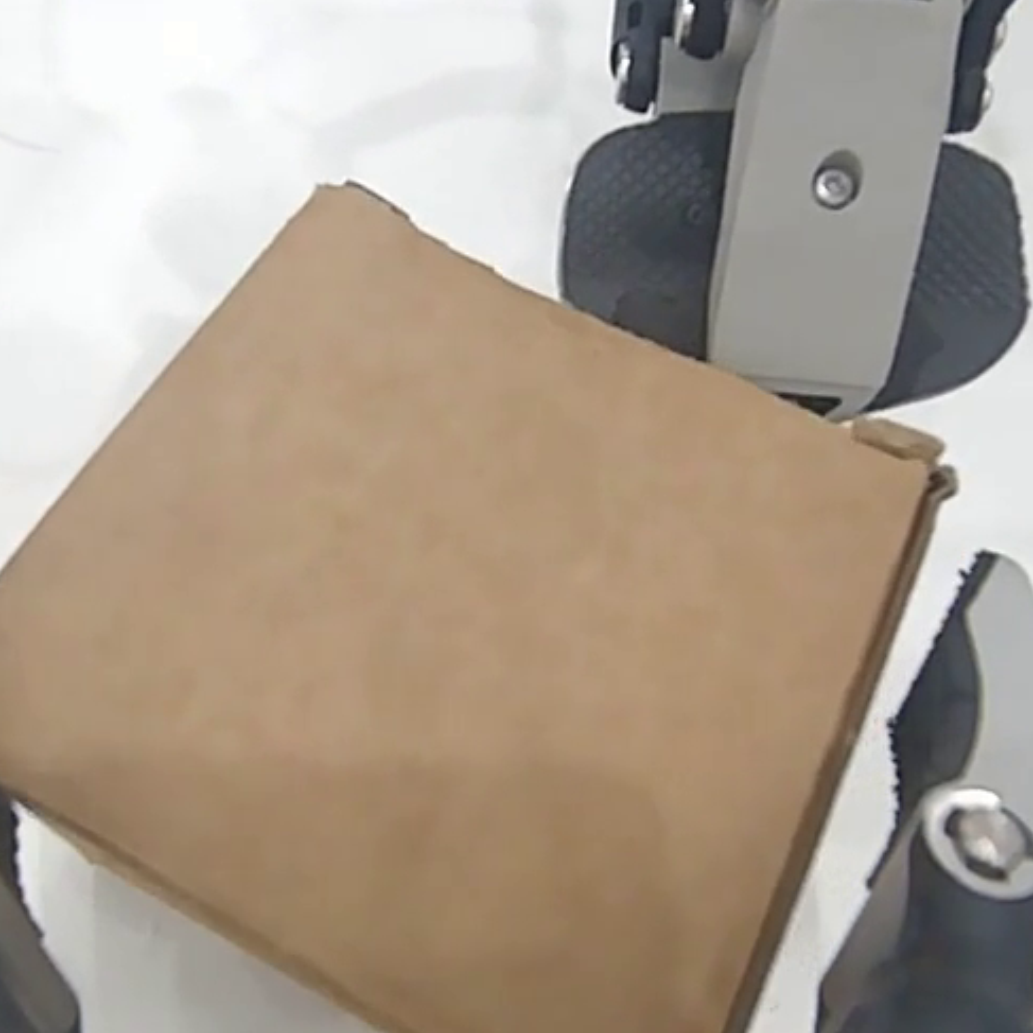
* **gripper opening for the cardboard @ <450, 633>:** 3.2 in
